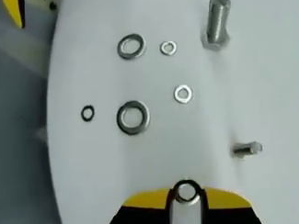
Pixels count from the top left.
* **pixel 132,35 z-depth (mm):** 226
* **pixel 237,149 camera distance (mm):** 159
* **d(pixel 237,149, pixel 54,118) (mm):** 209
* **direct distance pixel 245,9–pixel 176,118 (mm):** 169
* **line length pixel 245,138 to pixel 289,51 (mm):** 122
